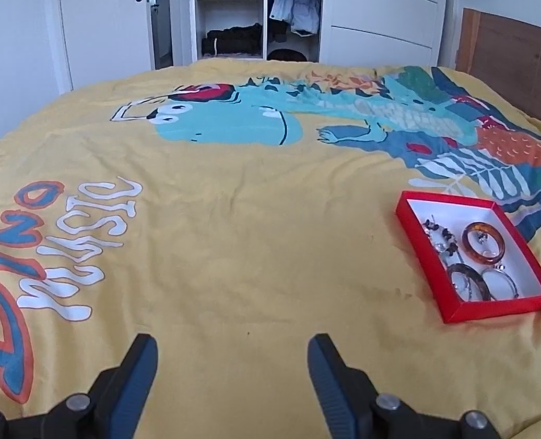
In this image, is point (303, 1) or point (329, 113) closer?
point (329, 113)

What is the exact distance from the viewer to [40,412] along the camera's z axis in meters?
0.184

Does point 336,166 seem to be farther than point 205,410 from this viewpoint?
Yes

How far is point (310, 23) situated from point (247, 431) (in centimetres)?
174.8

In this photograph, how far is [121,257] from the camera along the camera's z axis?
347 millimetres

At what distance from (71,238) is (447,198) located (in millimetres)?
555

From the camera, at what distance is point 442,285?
0.326m

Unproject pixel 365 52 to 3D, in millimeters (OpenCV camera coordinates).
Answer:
(540, -924, 1549)

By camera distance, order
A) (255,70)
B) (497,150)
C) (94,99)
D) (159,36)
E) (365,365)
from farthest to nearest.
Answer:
(159,36) → (255,70) → (94,99) → (497,150) → (365,365)

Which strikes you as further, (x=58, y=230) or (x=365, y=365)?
(x=58, y=230)

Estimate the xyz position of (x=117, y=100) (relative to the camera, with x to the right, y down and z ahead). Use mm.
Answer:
(-457, -382, 867)

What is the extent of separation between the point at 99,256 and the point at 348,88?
0.969 metres

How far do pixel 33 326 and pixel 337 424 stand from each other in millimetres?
317

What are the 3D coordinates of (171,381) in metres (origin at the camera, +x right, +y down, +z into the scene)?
(-0.081, 0.135, 0.233)

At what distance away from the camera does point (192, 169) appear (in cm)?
52.0

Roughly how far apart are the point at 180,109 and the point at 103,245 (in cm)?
51.7

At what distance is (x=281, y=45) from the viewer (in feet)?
6.410

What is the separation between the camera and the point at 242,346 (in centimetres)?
27.0

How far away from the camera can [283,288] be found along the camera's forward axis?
336 millimetres

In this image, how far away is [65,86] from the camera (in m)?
1.948

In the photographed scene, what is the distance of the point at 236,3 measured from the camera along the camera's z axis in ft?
5.318

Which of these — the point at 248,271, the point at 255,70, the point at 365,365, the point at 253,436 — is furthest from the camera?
the point at 255,70

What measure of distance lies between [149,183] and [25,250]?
22.0 centimetres
